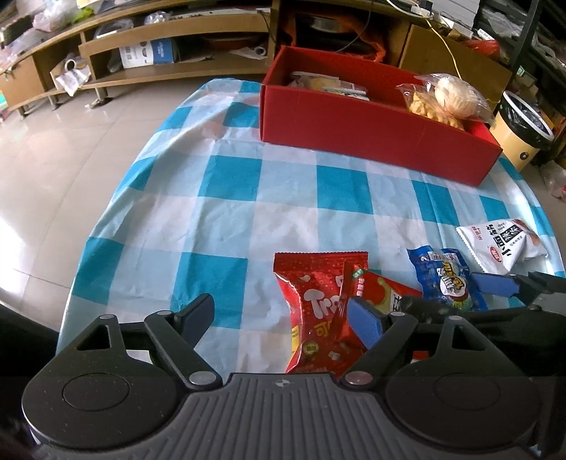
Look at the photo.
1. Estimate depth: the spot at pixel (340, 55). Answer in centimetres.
31.9 cm from the camera.
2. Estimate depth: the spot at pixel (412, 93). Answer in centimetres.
28.5 cm from the camera.
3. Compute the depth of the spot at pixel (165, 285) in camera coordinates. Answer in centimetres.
18.7 cm or so.
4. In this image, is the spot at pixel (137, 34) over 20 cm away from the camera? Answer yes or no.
yes
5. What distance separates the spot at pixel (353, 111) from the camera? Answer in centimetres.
22.7 cm, roughly.
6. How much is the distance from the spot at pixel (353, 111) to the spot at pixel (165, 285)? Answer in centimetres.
My estimate is 22.6 cm.
